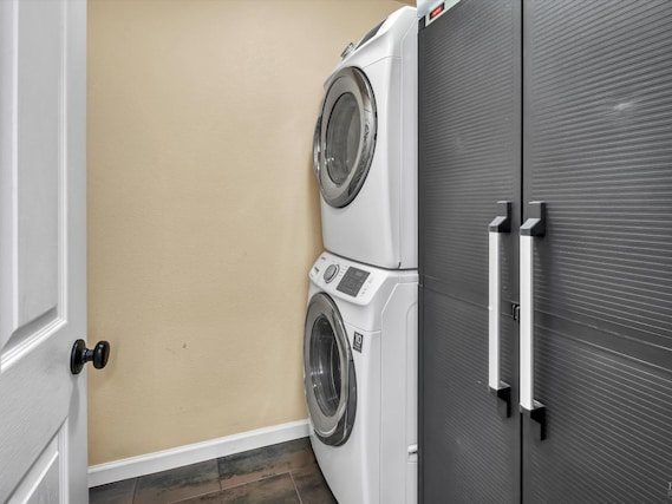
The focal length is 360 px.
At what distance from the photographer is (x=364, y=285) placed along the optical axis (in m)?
1.30

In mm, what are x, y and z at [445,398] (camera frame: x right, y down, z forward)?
(354, 472, 1166)

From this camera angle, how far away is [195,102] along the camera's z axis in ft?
5.82

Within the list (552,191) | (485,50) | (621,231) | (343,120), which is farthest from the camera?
(343,120)

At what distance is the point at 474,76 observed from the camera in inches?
39.7

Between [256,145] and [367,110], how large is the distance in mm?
817

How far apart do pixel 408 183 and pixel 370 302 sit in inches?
17.4

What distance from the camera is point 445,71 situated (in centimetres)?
113

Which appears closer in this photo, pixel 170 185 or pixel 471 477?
pixel 471 477

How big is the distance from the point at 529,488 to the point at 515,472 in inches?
1.7

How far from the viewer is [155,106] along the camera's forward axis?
1708mm

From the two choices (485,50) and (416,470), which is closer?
(485,50)

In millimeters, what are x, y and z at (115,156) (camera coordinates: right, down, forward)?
(-1024, -444, 1657)

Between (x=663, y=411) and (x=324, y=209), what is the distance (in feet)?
4.54

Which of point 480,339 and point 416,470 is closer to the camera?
point 480,339

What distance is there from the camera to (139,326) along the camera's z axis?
172 centimetres

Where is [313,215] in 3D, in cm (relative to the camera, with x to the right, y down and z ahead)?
(-13, -21, 202)

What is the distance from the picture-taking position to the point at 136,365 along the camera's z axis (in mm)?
1713

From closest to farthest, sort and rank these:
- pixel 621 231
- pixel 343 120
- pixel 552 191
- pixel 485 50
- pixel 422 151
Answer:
pixel 621 231, pixel 552 191, pixel 485 50, pixel 422 151, pixel 343 120

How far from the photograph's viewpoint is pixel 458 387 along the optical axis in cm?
111

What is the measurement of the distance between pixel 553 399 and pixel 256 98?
1.80 meters

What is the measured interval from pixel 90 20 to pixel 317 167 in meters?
1.18

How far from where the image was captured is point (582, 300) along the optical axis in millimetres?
730
